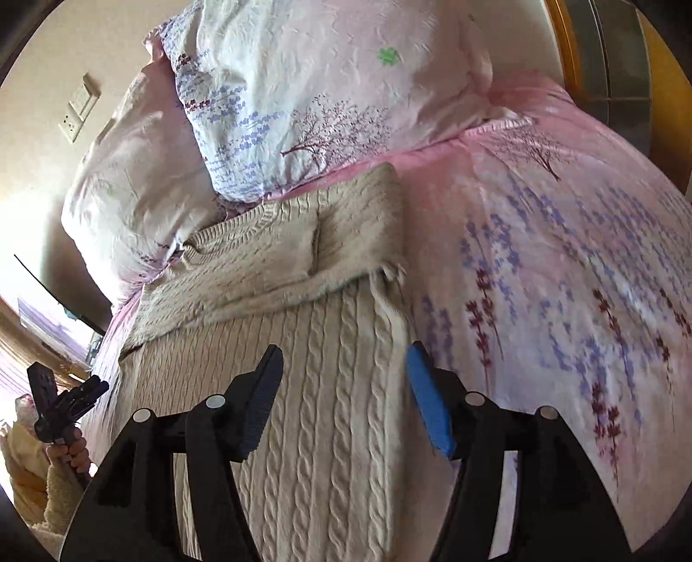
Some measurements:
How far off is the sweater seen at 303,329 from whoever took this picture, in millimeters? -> 202 millimeters
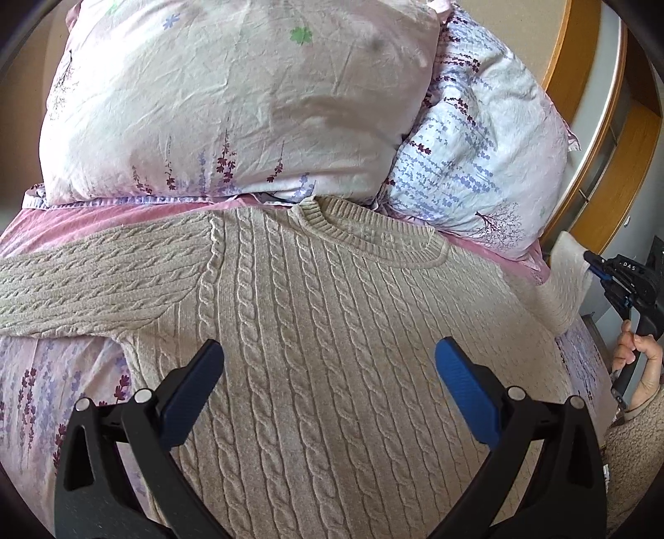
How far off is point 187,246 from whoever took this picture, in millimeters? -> 207 millimeters
